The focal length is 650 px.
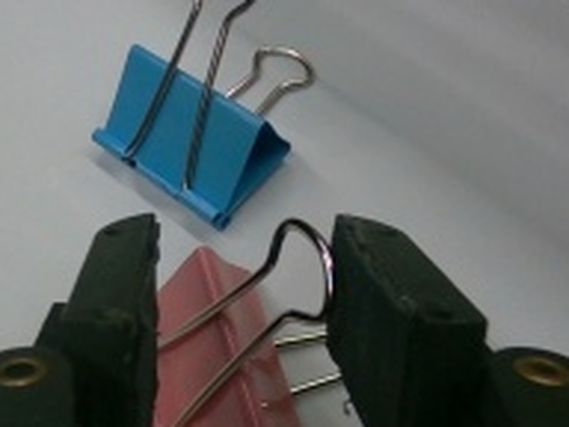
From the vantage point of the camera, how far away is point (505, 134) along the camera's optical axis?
16.1 cm

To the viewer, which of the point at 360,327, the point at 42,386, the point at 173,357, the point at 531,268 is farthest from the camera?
the point at 531,268

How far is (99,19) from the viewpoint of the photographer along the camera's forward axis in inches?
7.48

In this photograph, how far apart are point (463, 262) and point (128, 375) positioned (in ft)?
0.306

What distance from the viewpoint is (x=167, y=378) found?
0.122 m

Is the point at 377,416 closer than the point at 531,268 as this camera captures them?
Yes

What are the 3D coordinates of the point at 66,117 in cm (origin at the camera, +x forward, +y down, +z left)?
(17.1, -2.6, 6.0)

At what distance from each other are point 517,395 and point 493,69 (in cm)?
12.1

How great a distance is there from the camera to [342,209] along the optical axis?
152mm

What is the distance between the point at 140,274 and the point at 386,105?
10.3 centimetres

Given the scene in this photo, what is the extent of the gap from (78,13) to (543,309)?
0.494 feet

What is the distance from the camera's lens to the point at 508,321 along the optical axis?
0.137m

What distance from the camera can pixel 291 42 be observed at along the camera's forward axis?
0.592 ft

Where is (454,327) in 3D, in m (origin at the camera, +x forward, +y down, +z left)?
(0.072, 0.012, -0.018)

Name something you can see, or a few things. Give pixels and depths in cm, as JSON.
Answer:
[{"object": "pink binder clip", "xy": [232, 395], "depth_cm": 11.2}, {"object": "blue binder clip", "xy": [194, 149], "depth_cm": 14.5}]

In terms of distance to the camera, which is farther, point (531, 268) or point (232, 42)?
point (232, 42)

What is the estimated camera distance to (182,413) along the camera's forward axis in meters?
0.117

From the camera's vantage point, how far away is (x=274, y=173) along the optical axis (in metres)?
0.158
